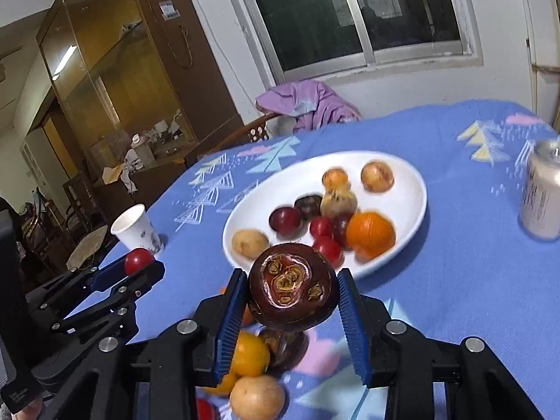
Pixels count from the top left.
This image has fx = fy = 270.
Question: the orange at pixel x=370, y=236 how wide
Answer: 4.2 centimeters

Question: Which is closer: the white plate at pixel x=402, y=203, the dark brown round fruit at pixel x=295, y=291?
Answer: the dark brown round fruit

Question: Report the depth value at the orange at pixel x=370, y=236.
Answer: 22.9 centimeters

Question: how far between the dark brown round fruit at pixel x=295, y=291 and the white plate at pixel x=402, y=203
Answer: 24.8 centimeters

